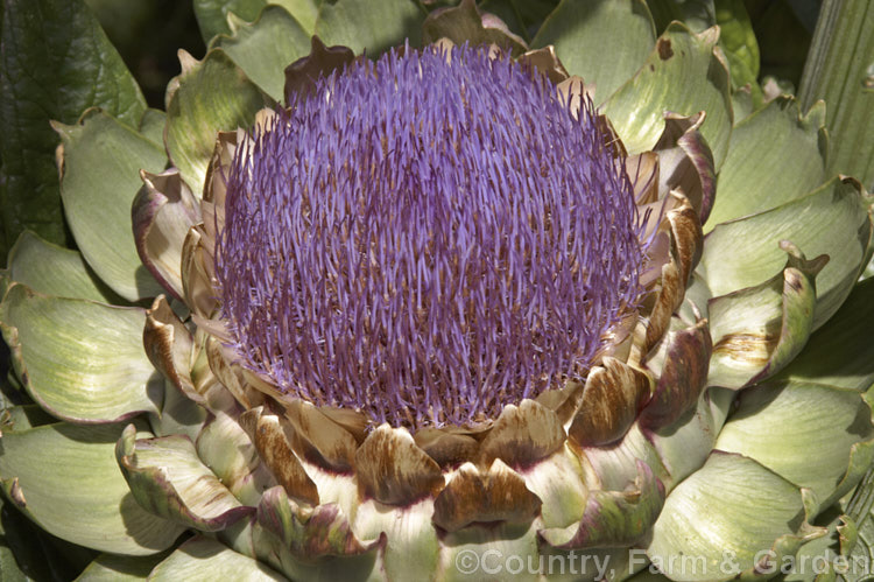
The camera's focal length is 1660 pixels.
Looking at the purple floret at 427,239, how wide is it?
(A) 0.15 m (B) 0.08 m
(B) 0.08 m
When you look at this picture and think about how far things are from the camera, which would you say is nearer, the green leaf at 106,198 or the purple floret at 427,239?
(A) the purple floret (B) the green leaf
(A) the purple floret
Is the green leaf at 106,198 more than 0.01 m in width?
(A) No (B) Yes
(B) Yes
